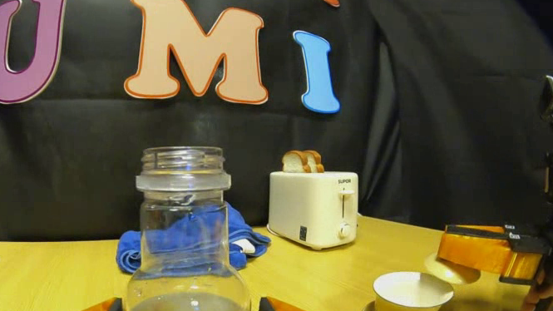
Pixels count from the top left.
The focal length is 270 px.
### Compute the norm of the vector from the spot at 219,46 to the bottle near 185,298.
About 579 mm

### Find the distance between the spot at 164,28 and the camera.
About 469 mm

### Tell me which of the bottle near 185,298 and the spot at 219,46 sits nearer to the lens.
The bottle near 185,298

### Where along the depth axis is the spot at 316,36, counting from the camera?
About 745 mm

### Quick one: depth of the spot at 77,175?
About 388 mm

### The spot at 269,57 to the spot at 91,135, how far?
About 468 mm

